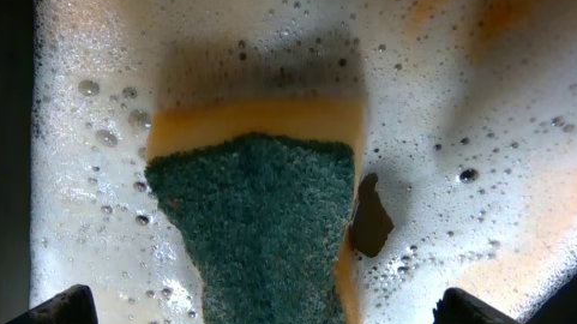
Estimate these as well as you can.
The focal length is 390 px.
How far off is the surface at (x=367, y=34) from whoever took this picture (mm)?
around 96 millimeters
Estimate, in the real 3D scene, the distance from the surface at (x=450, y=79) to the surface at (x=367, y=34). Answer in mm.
around 25 millimeters
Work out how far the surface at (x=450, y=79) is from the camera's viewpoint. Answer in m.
around 0.102 meters
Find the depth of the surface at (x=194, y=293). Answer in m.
around 0.143 meters
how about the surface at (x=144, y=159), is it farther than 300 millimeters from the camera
no
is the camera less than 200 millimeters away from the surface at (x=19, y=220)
yes
